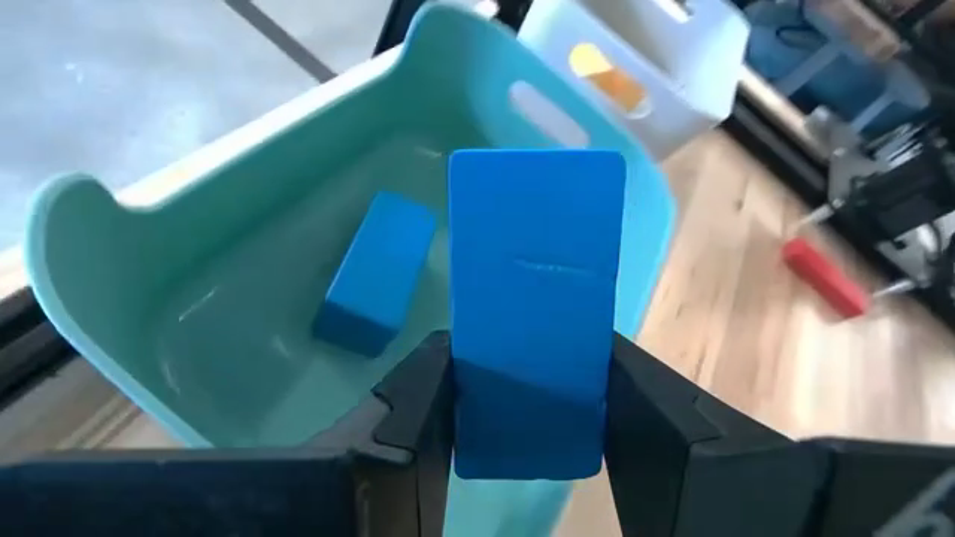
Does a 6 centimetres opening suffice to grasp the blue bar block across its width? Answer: yes
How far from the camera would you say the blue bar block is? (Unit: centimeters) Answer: About 8.6 centimetres from the camera.
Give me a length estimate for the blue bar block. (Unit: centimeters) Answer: About 6.3 centimetres, I think.
